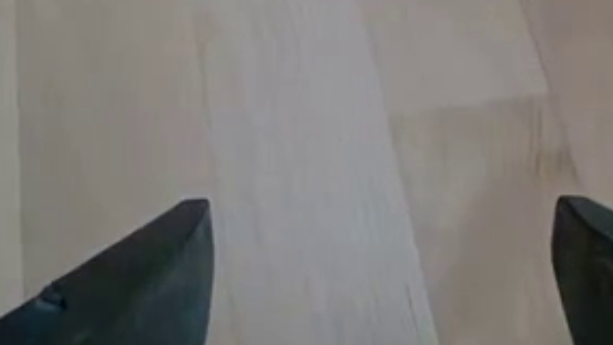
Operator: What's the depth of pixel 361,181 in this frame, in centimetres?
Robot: 17.8 cm
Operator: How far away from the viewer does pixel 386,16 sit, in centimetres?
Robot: 19.4 cm
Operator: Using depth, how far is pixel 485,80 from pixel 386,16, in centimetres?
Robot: 3.3 cm
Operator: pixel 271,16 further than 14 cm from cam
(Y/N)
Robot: Y
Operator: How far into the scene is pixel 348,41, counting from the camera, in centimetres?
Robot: 19.0 cm
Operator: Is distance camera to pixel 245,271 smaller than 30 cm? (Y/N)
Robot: Y
